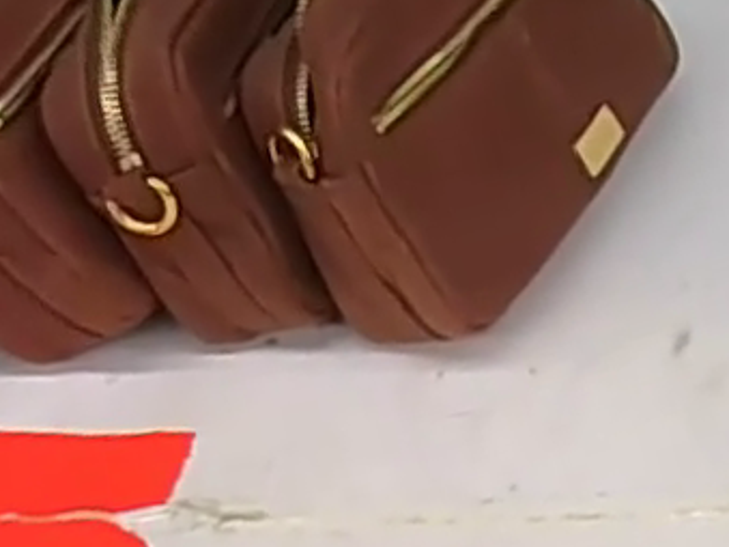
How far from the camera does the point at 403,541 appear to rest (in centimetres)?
43.3

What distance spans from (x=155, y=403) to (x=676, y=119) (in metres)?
0.242

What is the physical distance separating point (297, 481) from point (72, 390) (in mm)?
104

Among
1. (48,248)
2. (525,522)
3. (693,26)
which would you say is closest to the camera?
(525,522)

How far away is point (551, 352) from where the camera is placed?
1.582ft

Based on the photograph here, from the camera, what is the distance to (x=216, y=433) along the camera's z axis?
1.576ft

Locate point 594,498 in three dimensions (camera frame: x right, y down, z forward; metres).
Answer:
(0.073, 0.071, 0.432)

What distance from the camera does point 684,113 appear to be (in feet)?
1.862

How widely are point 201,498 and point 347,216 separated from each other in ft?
0.343

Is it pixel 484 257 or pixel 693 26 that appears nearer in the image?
pixel 484 257

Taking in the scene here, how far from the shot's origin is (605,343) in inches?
18.97

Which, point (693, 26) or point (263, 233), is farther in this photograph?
point (693, 26)

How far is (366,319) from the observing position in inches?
19.08

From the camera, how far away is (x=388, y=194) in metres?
0.445

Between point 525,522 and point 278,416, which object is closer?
point 525,522

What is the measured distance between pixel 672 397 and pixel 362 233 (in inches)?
4.66

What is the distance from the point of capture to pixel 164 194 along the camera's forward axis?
0.456 m

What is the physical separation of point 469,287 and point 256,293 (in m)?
0.074

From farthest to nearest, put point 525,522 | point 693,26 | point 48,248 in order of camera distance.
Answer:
point 693,26 → point 48,248 → point 525,522

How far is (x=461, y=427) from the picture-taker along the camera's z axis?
46.8cm

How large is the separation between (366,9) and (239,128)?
61mm

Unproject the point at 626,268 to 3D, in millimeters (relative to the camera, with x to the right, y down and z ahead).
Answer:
(98, -2, 506)

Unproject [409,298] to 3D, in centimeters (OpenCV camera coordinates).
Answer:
(1.5, 0.8, 46.3)
